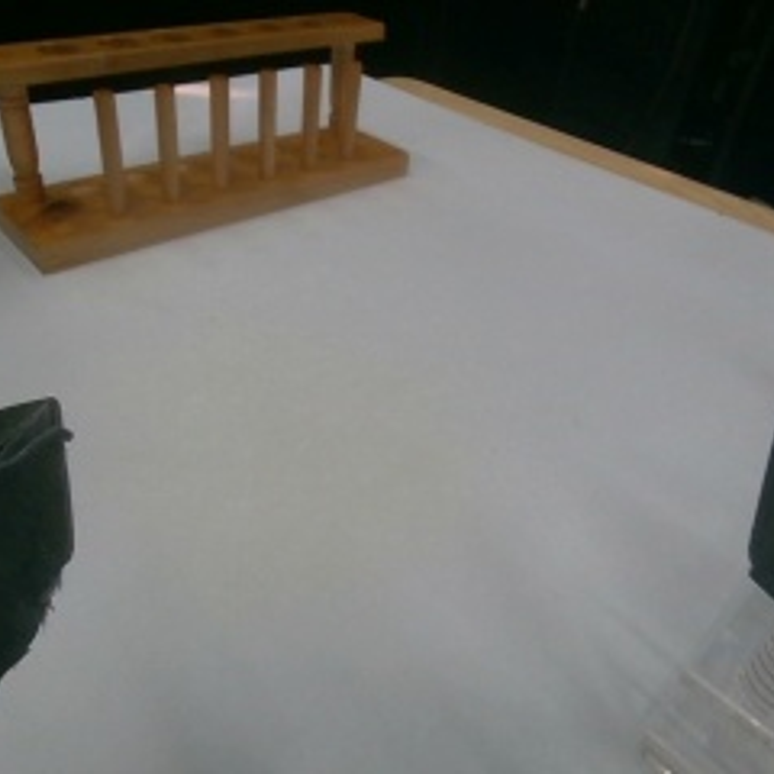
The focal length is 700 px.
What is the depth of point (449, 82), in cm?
164.0
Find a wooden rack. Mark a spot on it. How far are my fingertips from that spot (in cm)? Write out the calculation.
Where the fingertips would meet: pixel (392, 427), depth ≈ 11.2 cm
Wooden rack: pixel (75, 220), depth ≈ 34.4 cm
Forward = object depth - fingertip depth = 34.4 - 11.2 = 23.2 cm
Right of the fingertips ≈ -13.7 cm
Down from the fingertips ≈ -8.8 cm
Total distance = √(forward² + right² + down²) = √(23.2² + (-13.7)² + (-8.8)²) = 28.3 cm
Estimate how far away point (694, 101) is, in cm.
153.6
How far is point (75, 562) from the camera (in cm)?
20.1
